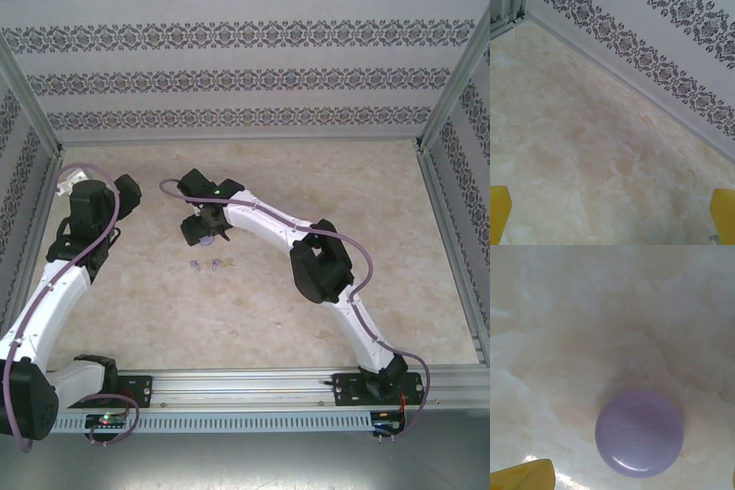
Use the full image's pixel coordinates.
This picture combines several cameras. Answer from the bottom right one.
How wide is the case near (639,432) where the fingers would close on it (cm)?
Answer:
4.8 cm
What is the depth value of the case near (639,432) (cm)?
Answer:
12.0 cm
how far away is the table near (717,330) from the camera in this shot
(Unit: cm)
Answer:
13.4 cm
